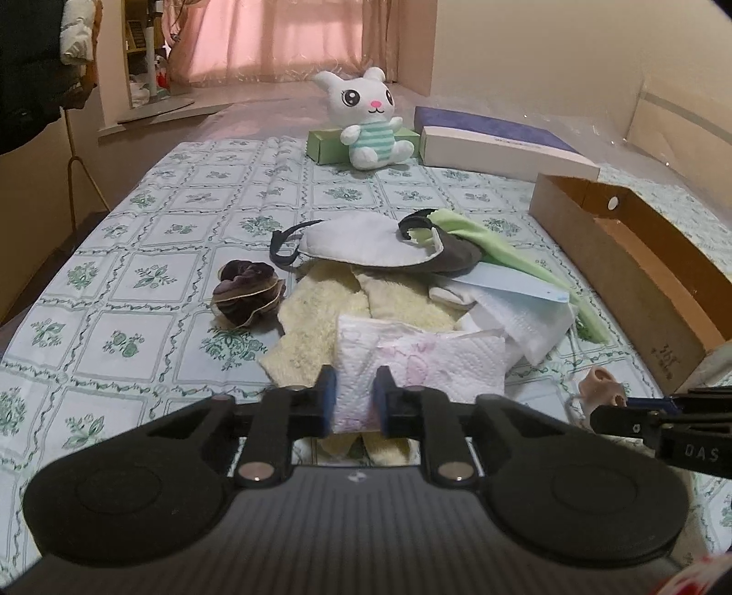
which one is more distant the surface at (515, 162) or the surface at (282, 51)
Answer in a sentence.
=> The more distant is the surface at (282, 51).
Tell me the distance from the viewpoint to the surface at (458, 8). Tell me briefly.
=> About 0.977 meters from the camera.
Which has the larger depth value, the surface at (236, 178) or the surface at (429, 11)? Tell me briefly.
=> Probably the surface at (429, 11).
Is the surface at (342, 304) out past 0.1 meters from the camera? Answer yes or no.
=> Yes.
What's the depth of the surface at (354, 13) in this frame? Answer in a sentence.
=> Its depth is about 1.497 meters.
